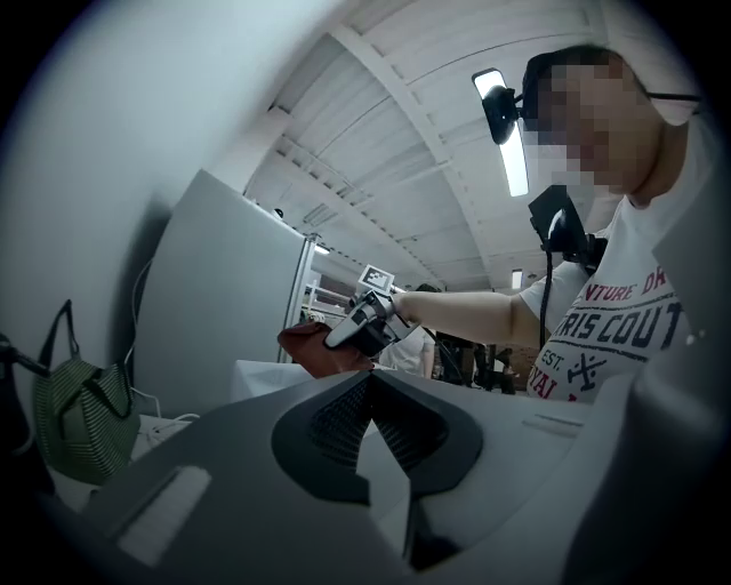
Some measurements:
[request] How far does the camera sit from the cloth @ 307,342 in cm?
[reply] ~27 cm.
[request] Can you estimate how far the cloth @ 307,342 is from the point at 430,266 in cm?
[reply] ~438 cm.
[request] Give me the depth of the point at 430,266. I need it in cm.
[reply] ~423 cm.
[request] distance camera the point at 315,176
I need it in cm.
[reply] ~201 cm.
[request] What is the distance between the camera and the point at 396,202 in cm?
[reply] ~233 cm.
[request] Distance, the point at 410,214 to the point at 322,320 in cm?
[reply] ~203 cm.
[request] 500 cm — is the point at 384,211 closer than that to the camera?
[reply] Yep.
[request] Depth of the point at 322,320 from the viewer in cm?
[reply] ~214 cm.
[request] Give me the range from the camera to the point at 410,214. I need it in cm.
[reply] ~251 cm.
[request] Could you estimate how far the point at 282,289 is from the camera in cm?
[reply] ~66 cm.
